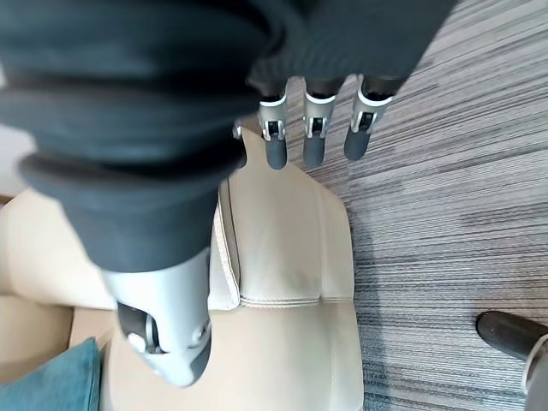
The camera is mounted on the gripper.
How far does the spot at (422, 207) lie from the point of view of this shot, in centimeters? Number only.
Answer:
59.5
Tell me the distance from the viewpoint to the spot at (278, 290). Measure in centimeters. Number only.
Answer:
36.4
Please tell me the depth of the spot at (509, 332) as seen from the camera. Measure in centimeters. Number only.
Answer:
44.7
